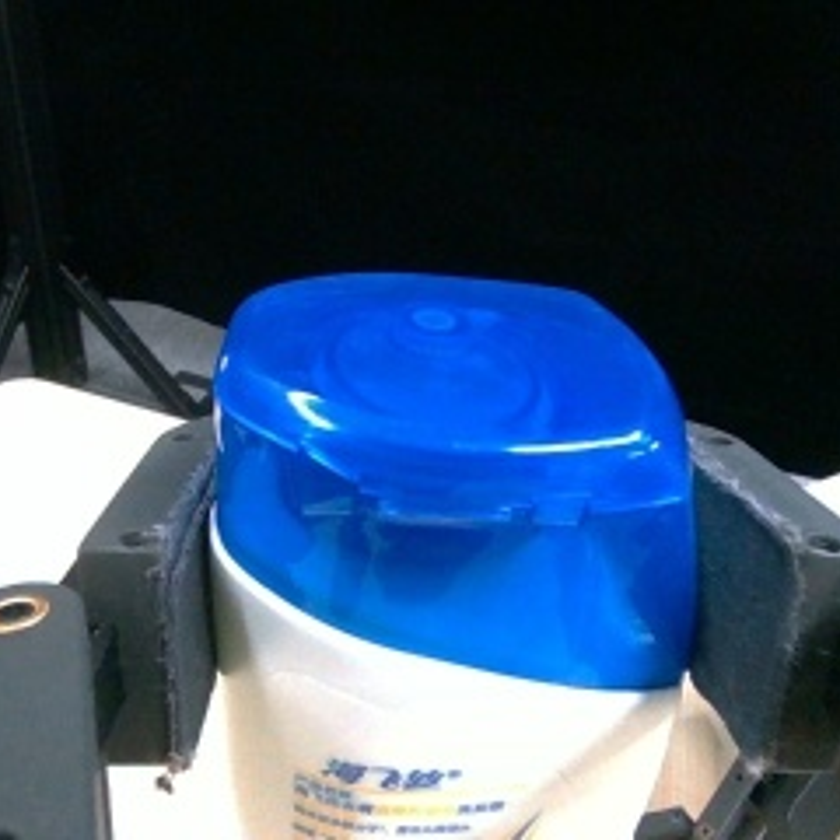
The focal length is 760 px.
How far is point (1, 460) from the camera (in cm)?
46.2
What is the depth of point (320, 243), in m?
1.245
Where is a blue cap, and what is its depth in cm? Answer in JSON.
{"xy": [460, 509], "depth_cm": 7.0}
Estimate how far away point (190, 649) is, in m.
0.079
